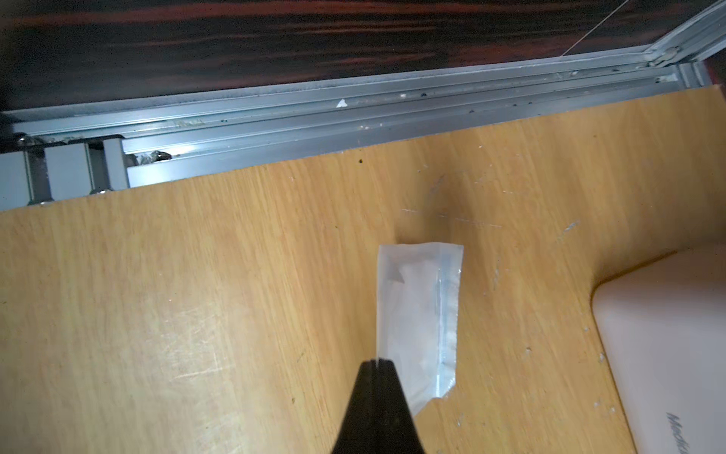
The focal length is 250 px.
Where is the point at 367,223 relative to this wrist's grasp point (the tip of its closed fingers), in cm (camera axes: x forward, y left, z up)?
(8.7, 0.3, 5.5)

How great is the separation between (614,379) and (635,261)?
10.7cm

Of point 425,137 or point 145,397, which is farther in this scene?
point 425,137

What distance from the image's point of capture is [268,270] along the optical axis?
162mm

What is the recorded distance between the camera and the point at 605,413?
20.7 centimetres

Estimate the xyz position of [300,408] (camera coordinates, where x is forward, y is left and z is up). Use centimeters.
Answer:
(15.4, 4.4, -10.1)

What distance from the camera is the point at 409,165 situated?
199 millimetres

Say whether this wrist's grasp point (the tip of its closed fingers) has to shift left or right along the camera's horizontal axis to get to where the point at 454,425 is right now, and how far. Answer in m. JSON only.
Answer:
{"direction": "right", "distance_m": 0.057}

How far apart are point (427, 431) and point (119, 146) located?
274 mm

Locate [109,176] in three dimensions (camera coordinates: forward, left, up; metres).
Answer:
(0.164, 0.170, 0.033)

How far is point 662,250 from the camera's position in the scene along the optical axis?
254 mm

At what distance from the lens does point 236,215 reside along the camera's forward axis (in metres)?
0.164

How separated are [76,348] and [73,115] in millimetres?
142

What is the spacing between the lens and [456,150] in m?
0.212

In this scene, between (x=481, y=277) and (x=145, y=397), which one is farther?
(x=481, y=277)

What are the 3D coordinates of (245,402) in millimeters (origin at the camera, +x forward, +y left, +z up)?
(148, 74, -94)

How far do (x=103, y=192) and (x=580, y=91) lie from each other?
0.470m

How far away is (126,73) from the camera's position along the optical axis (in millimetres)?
176

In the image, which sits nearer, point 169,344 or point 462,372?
point 169,344

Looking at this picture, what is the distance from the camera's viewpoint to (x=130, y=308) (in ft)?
0.471

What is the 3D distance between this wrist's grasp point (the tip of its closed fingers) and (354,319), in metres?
0.075

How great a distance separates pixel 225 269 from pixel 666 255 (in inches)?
15.65

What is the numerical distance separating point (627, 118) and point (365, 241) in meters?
0.318

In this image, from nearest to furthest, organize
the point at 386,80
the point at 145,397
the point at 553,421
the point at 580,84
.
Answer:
1. the point at 145,397
2. the point at 553,421
3. the point at 386,80
4. the point at 580,84

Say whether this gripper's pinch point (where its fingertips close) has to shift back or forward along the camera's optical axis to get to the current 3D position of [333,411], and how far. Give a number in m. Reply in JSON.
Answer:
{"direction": "back", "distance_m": 0.026}

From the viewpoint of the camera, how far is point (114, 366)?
5.42 inches

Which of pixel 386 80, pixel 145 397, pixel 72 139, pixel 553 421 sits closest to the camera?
pixel 145 397
